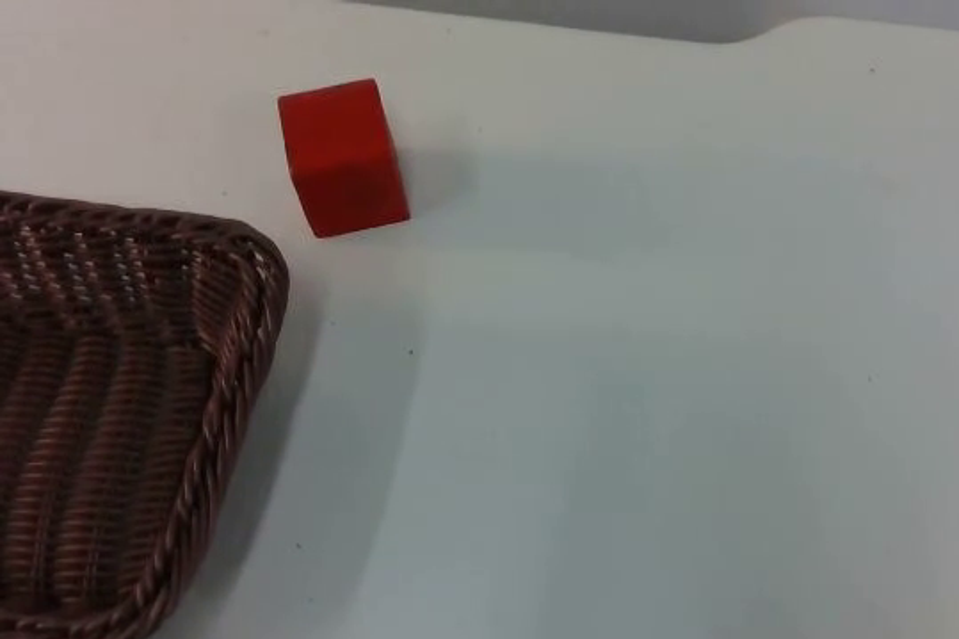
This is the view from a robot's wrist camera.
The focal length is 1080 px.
The width of the red cube is 4.8 centimetres.
